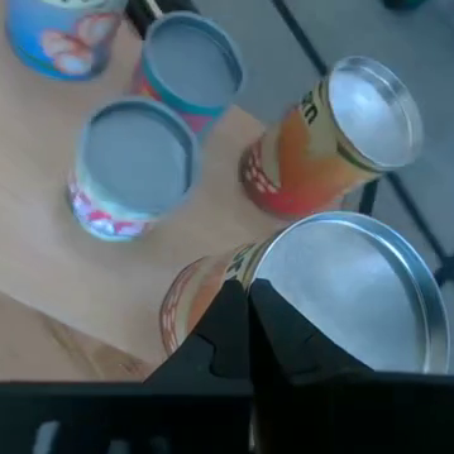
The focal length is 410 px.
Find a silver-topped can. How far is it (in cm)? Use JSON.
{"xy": [134, 176], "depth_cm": 20.2}
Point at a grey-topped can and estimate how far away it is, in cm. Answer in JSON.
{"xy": [190, 68], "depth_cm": 25.7}
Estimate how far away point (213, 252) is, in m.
0.273
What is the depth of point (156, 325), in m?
0.242
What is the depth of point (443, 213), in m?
1.933
